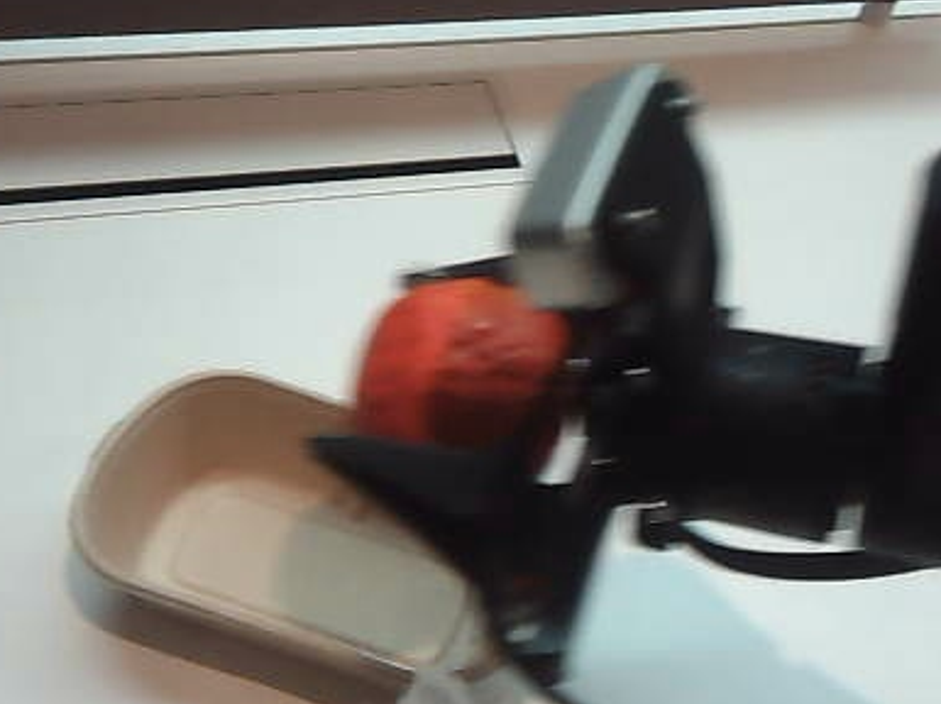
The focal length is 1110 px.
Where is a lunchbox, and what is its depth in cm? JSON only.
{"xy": [125, 536], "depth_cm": 46.3}
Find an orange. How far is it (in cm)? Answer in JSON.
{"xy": [463, 365], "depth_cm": 32.3}
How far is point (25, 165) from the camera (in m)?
0.65
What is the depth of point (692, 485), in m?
0.31
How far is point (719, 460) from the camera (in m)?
0.30
